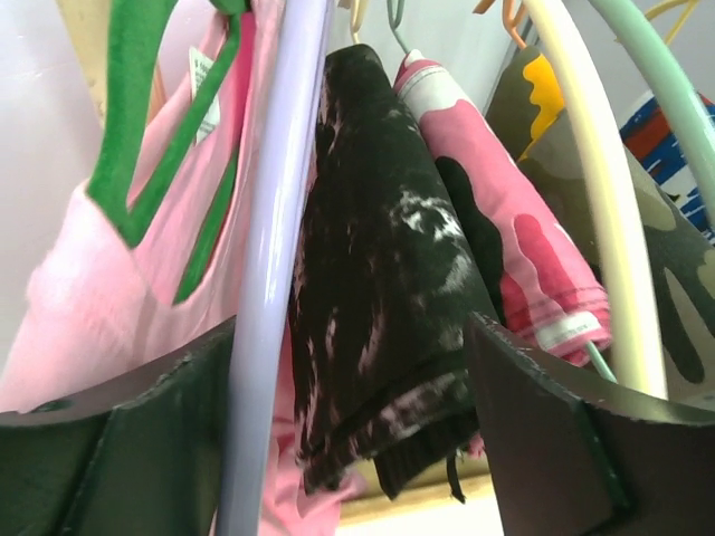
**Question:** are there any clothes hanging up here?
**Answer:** yes, several

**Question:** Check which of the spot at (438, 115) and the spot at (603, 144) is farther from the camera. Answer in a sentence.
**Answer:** The spot at (438, 115) sits farther back.

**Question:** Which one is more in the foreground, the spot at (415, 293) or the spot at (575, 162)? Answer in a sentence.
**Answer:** That would be the spot at (415, 293).

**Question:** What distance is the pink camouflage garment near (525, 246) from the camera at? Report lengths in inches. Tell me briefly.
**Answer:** 8.3 in.

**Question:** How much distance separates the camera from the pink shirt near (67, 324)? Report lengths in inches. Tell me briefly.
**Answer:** 3.9 in, roughly.

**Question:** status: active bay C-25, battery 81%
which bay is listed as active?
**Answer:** C-25

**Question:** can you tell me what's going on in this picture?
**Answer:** a close-up of clothes on colorful hangers, including pink, black and camouflage-patterned pieces, with dark gripper fingers at the bottom.

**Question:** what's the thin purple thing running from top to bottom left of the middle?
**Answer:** part of a clothes hanger

